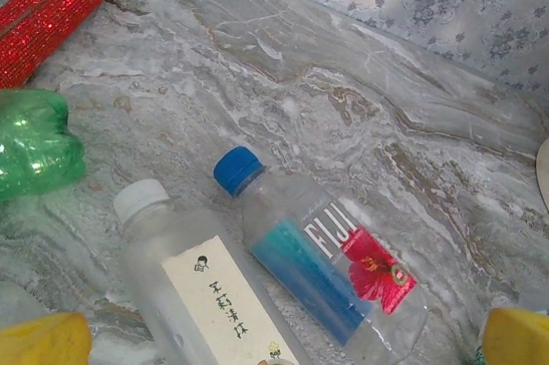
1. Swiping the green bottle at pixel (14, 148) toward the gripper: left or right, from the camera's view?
Right.
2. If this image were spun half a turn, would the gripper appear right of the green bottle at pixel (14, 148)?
No.
